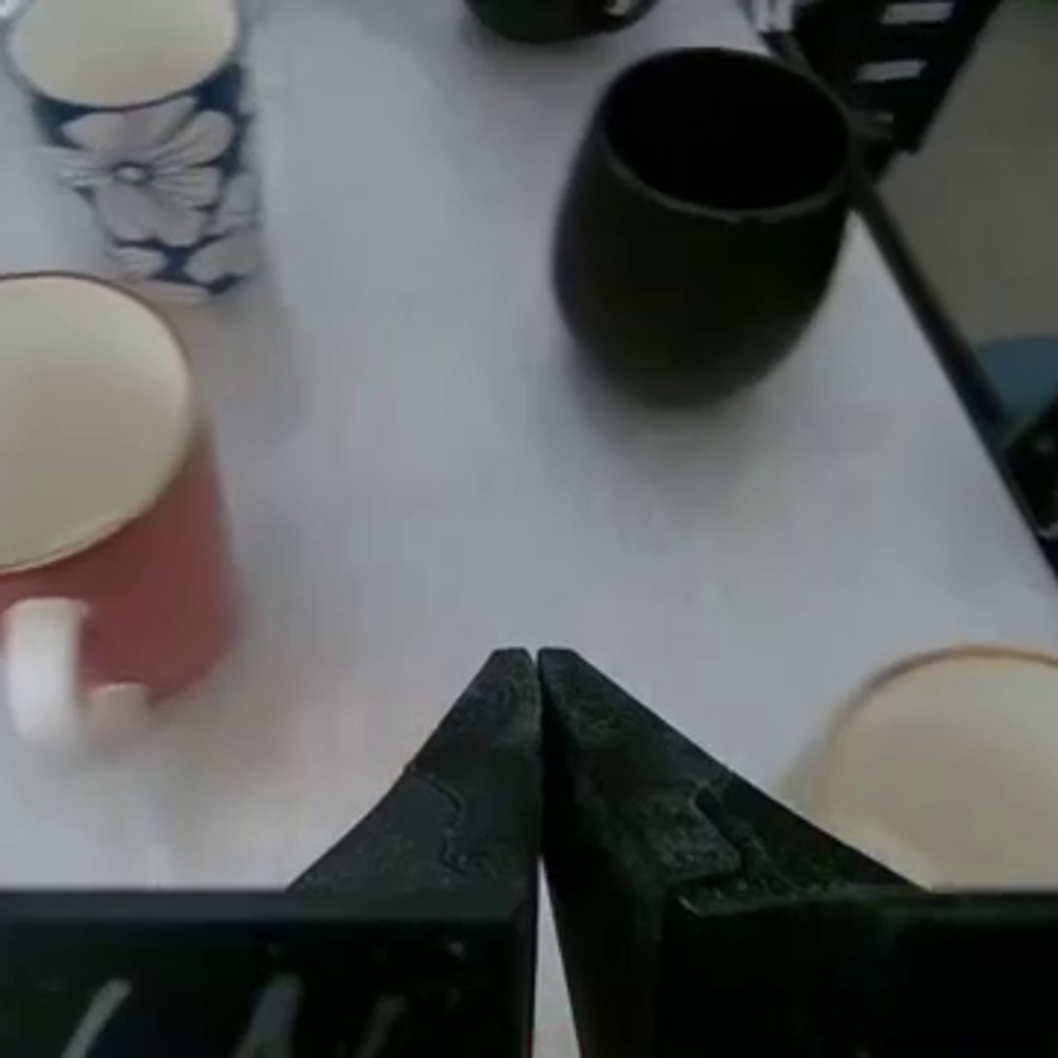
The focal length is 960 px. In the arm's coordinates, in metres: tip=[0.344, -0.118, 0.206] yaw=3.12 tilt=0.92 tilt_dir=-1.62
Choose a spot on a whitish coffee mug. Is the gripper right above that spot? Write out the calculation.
Whitish coffee mug: at (1003, 774)
Going straight down, the gripper lands at: (450, 977)
Error right in the picture ≈ 0.113 m
Error up in the picture ≈ 0.023 m
Picture right, in the arm's axes = (cos(yaw), sin(yaw)) = (cos(3.12), sin(3.12)) = (-1.000, 0.022)
Picture up, in the arm's axes = (-sin(yaw), cos(yaw)) = (-0.022, -1.000)
Move = error right * picture right + error up * picture up = 0.113 * (-1.000, 0.022) + 0.023 * (-0.022, -1.000) = (-0.114, -0.021) m
Target = tip + move = (0.344, -0.118) + (-0.114, -0.021) = (0.230, -0.139) m
Distance to move = sqrt((-0.114)^2 + (-0.021)^2) = 0.116 m
Lined up (within 0.02 m)? 0.116 >= 0.02, so no
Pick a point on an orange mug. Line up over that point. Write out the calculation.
Orange mug: at (16, 439)
Going straight down, the gripper lands at: (450, 977)
Error right in the picture ≈ -0.114 m
Error up in the picture ≈ 0.105 m
Picture right, in the arm's axes = (cos(yaw), sin(yaw)) = (cos(3.12), sin(3.12)) = (-1.000, 0.022)
Picture up, in the arm's axes = (-sin(yaw), cos(yaw)) = (-0.022, -1.000)
Move = error right * picture right + error up * picture up = -0.114 * (-1.000, 0.022) + 0.105 * (-0.022, -1.000) = (0.112, -0.108) m
Target = tip + move = (0.344, -0.118) + (0.112, -0.108) = (0.456, -0.226) m
Distance to move = sqrt(0.112^2 + (-0.108)^2) = 0.156 m
Lined up to begin with (within 0.02 m)? 0.156 >= 0.02, so no
